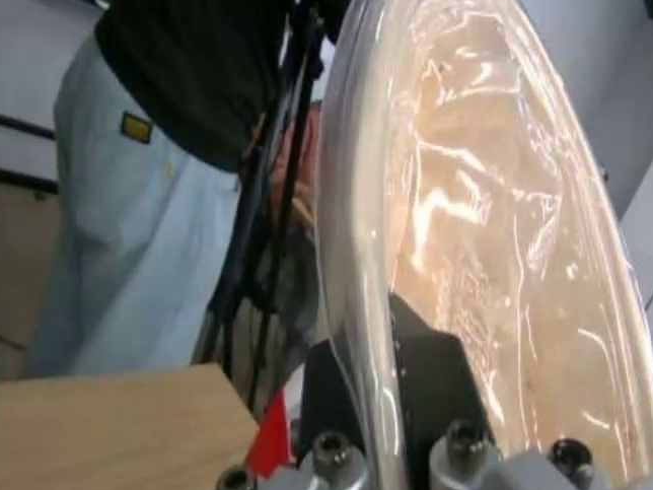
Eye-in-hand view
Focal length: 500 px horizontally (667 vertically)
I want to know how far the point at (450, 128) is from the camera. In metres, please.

0.190

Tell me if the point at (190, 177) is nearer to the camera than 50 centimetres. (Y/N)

N

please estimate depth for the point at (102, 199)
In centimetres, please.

82.0

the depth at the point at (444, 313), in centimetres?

18.2

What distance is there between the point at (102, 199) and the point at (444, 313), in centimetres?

76.4

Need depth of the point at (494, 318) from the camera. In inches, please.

7.5

